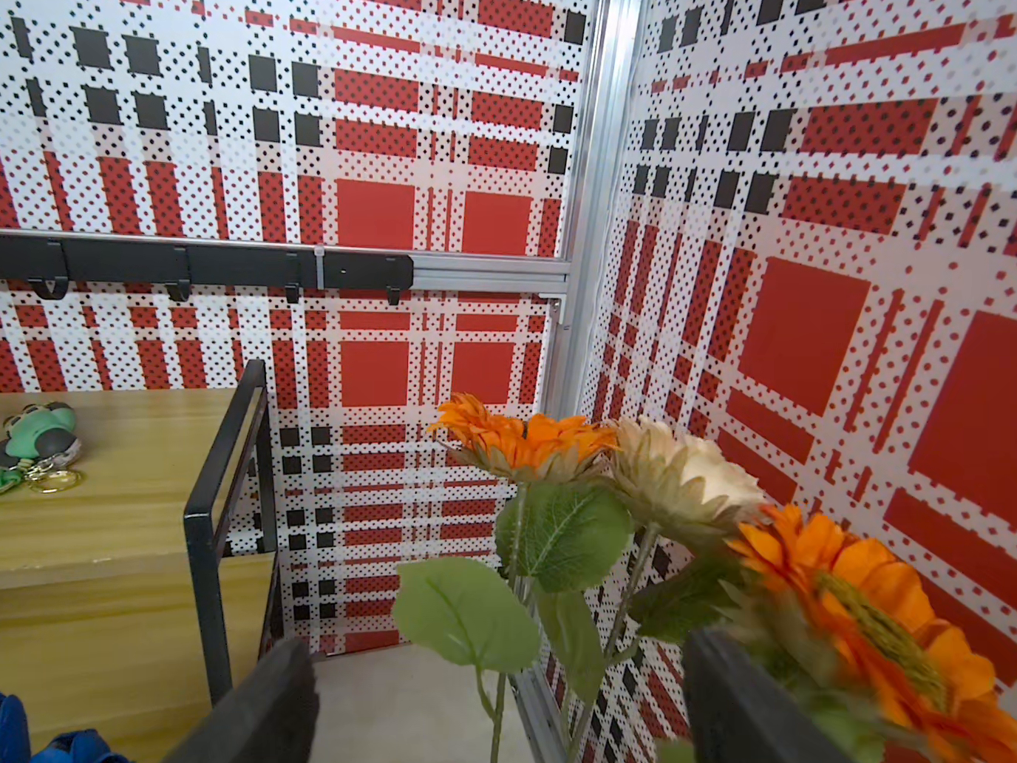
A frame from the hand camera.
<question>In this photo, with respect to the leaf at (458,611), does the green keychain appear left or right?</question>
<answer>Left.</answer>
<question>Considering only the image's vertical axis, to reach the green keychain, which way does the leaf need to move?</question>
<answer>Up.</answer>
